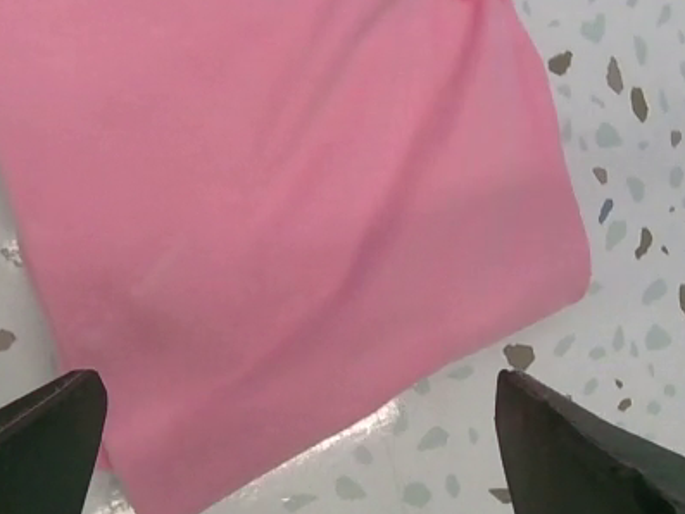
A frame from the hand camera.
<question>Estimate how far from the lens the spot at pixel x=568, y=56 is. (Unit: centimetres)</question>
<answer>The depth is 37.3 cm.</answer>
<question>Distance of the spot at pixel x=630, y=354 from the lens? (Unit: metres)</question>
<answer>Around 0.377 m.</answer>
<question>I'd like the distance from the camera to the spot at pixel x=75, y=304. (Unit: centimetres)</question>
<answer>Roughly 24.0 cm.</answer>
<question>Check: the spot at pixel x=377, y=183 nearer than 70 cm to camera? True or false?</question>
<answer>True.</answer>
